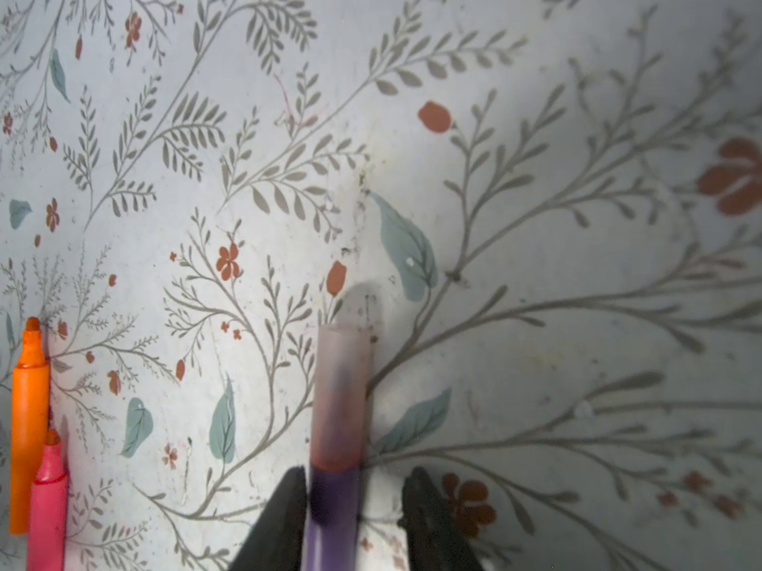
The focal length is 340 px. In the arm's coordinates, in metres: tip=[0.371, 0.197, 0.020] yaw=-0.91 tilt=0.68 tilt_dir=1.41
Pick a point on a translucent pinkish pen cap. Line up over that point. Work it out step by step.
Translucent pinkish pen cap: pixel (339, 374)
Where the gripper would land: (357, 483)
Error right in the picture ~ -0.004 m
Error up in the picture ~ 0.029 m
Picture right, in the arm's axes = (cos(yaw), sin(yaw)) = (cos(-0.91), sin(-0.91)) = (0.614, -0.790)
Picture up, in the arm's axes = (-sin(yaw), cos(yaw)) = (0.790, 0.614)
Move = error right * picture right + error up * picture up = -0.004 * (0.614, -0.790) + 0.029 * (0.790, 0.614) = (0.020, 0.021) m
Target = tip + move = (0.371, 0.197) + (0.020, 0.021) = (0.391, 0.218) m
Distance to move = sqrt(0.020**2 + 0.021**2) = 0.029 m
Lined up to begin with (within 0.02 m)? 0.029 >= 0.02, so no
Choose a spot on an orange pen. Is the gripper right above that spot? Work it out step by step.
Orange pen: pixel (30, 374)
Where the gripper would land: (357, 483)
Error right in the picture ~ -0.204 m
Error up in the picture ~ 0.011 m
Picture right, in the arm's axes = (cos(yaw), sin(yaw)) = (cos(-0.91), sin(-0.91)) = (0.614, -0.790)
Picture up, in the arm's axes = (-sin(yaw), cos(yaw)) = (0.790, 0.614)
Move = error right * picture right + error up * picture up = -0.204 * (0.614, -0.790) + 0.011 * (0.790, 0.614) = (-0.117, 0.168) m
Target = tip + move = (0.371, 0.197) + (-0.117, 0.168) = (0.254, 0.365) m
Distance to move = sqrt((-0.117)**2 + 0.168**2) = 0.205 m
Lined up (within 0.02 m)? 0.205 >= 0.02, so no
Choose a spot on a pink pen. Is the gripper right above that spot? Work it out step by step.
Pink pen: pixel (48, 497)
Where the gripper would land: (357, 483)
Error right in the picture ~ -0.191 m
Error up in the picture ~ -0.052 m
Picture right, in the arm's axes = (cos(yaw), sin(yaw)) = (cos(-0.91), sin(-0.91)) = (0.614, -0.790)
Picture up, in the arm's axes = (-sin(yaw), cos(yaw)) = (0.790, 0.614)
Move = error right * picture right + error up * picture up = -0.191 * (0.614, -0.790) + (-0.052) * (0.790, 0.614) = (-0.158, 0.119) m
Target = tip + move = (0.371, 0.197) + (-0.158, 0.119) = (0.213, 0.316) m
Distance to move = sqrt((-0.158)**2 + 0.119**2) = 0.198 m
Lined up (within 0.02 m)? 0.198 >= 0.02, so no
